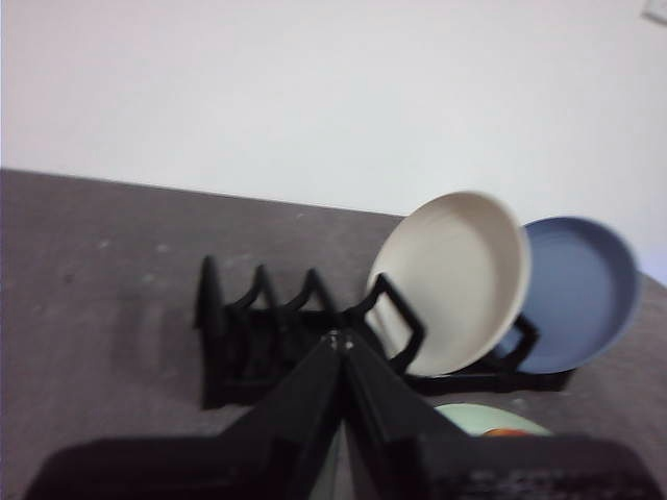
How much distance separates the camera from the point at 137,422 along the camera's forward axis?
0.359m

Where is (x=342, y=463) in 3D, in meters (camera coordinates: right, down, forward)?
(0.001, 0.167, 0.374)

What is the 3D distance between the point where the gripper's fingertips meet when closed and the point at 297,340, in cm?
34.5

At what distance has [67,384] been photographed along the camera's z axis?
14.69 inches

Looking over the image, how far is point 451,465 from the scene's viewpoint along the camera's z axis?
5.3cm

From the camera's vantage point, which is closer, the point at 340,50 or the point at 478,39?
the point at 340,50

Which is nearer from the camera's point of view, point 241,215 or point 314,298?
point 314,298

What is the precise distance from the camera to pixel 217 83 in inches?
27.64

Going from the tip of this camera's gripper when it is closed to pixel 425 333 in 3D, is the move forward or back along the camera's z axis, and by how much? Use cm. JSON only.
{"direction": "forward", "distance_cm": 31.7}

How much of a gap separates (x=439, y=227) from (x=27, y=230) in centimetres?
47.1

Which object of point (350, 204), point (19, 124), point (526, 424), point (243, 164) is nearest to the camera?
point (526, 424)

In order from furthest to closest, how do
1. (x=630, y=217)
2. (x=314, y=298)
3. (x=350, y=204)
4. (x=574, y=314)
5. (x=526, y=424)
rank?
(x=630, y=217) > (x=350, y=204) > (x=314, y=298) > (x=574, y=314) > (x=526, y=424)

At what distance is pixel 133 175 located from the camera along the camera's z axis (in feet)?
2.401

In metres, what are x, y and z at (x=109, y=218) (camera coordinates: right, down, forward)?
(-0.301, -0.042, 0.620)

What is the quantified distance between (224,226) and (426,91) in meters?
0.414

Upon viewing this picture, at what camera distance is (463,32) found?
0.780m

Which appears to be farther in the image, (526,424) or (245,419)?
(526,424)

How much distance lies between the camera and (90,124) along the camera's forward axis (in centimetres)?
67.8

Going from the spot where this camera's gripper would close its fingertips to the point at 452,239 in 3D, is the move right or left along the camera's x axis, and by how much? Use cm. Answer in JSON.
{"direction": "right", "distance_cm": 12.0}

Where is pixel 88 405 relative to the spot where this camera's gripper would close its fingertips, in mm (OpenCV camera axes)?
(-193, 88, 238)

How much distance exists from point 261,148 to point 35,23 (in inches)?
13.10

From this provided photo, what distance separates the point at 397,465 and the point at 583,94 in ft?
3.338

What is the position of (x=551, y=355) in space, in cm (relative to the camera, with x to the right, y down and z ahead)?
(22.3, 11.1, 50.3)

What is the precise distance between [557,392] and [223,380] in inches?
14.79

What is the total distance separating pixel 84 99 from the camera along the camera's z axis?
659mm

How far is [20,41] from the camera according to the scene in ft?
1.981

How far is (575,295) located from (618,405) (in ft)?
0.463
